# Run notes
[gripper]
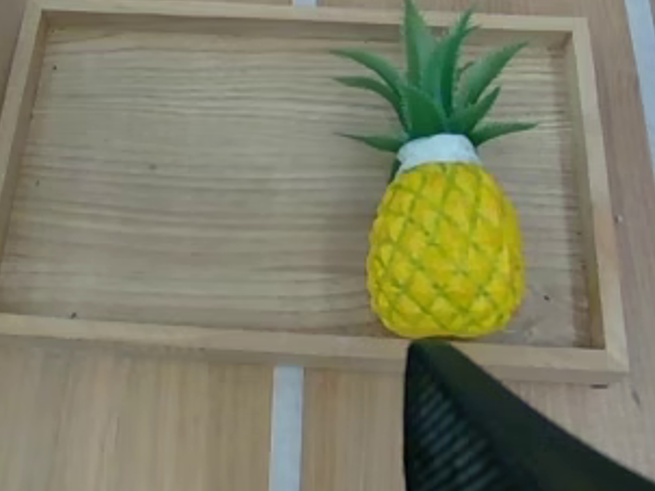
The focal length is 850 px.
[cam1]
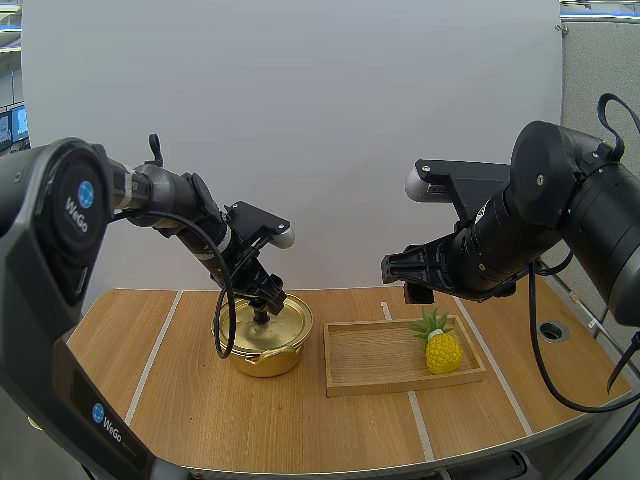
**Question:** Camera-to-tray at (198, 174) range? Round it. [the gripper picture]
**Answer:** about 37 centimeters

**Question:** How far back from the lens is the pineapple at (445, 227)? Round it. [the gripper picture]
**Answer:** about 30 centimeters

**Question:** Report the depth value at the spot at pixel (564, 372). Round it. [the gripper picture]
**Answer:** about 34 centimeters

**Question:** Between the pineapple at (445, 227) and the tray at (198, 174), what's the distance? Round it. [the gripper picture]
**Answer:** about 12 centimeters

